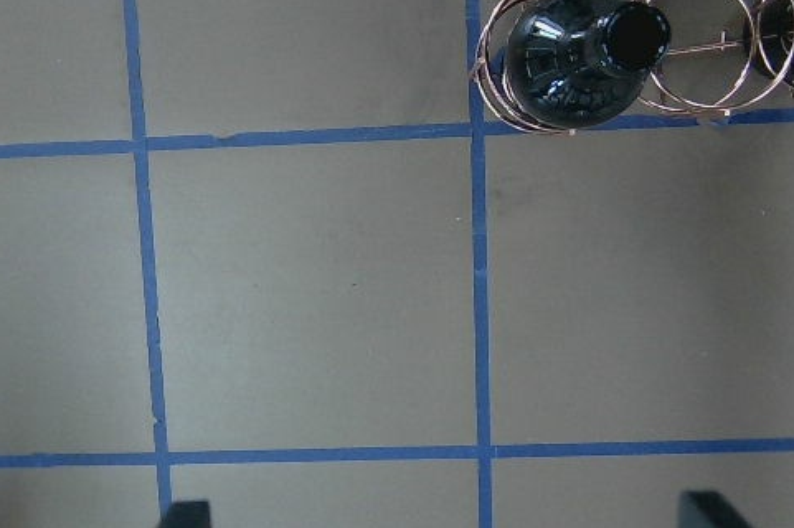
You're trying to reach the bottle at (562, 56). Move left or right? right
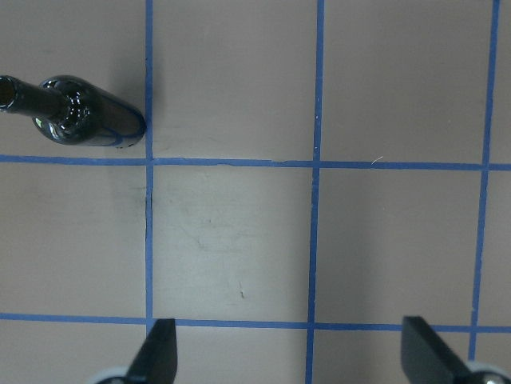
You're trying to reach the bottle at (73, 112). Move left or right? left
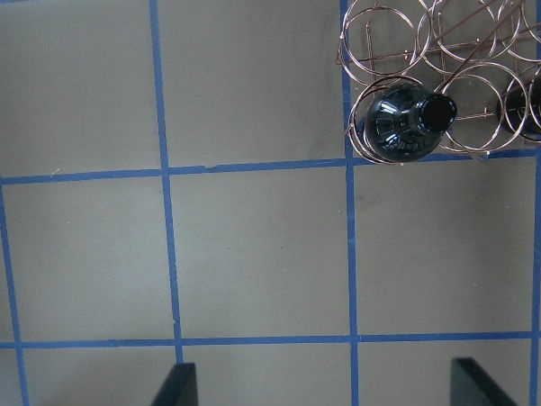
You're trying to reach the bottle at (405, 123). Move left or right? right
